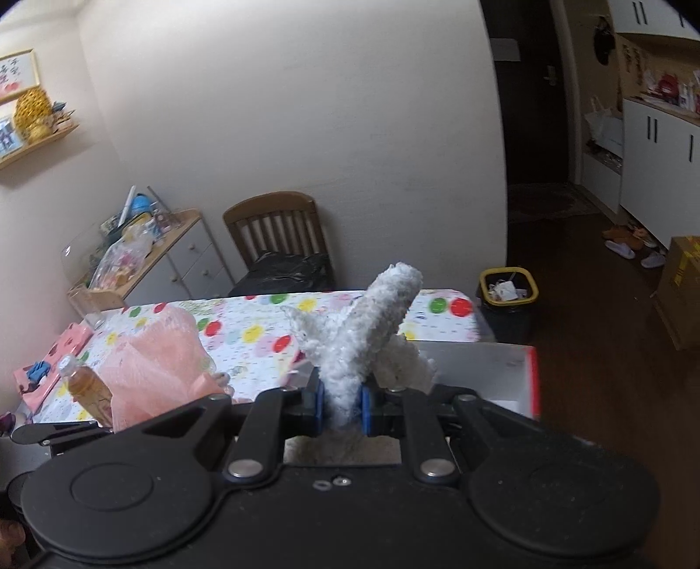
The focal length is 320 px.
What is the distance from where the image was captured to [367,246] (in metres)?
1.354

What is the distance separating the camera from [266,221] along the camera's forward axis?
1322 mm

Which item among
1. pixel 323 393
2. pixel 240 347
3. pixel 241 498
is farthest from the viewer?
pixel 240 347

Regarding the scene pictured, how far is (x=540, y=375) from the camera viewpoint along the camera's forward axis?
114.3 cm

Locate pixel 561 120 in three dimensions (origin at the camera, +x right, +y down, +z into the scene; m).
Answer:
(1.864, -1.524, 2.001)

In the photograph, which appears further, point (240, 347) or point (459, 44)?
point (459, 44)

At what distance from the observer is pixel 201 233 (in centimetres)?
134.2

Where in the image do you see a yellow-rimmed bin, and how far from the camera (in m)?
[508, 287], 1.236 m

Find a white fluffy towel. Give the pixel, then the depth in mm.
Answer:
[372, 324], 130 mm

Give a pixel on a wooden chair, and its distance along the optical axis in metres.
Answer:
(280, 237), 1.358 metres

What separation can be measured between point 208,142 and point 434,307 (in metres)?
1.116

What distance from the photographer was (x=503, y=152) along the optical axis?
1.008 metres

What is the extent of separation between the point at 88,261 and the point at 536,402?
1410 millimetres

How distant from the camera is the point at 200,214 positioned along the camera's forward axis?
133.8 cm

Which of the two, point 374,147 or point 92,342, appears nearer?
point 92,342

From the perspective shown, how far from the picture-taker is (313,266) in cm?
123.1

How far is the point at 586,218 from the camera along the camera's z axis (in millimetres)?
1899

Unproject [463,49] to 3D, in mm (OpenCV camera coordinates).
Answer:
(405, -835, 797)

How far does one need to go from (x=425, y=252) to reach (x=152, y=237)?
1.101 meters

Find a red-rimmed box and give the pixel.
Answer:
(532,377)

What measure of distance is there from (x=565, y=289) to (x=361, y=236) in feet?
3.765
